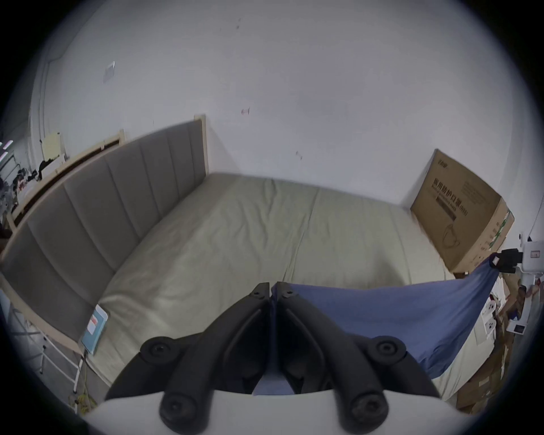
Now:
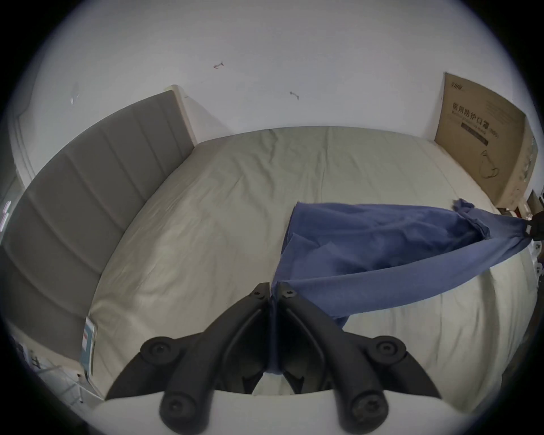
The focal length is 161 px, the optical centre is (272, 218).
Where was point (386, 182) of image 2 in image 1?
[347, 250]
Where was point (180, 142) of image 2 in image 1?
[196, 169]
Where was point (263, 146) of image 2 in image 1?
[264, 197]
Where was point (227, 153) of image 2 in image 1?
[235, 196]
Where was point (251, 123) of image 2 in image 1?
[258, 169]
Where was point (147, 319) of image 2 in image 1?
[166, 315]
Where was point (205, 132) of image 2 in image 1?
[218, 164]
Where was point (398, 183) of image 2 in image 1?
[356, 251]
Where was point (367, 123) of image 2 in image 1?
[353, 189]
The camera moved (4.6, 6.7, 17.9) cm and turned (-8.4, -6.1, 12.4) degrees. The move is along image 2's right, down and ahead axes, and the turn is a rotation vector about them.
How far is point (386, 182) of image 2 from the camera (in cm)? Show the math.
Same point in image 1: (347, 250)
Lens distortion: too large to triangulate
Estimated depth ≈ 35.6 cm
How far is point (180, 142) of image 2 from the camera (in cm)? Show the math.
Same point in image 1: (196, 169)
Lens distortion: too large to triangulate
Estimated depth ≈ 65.6 cm
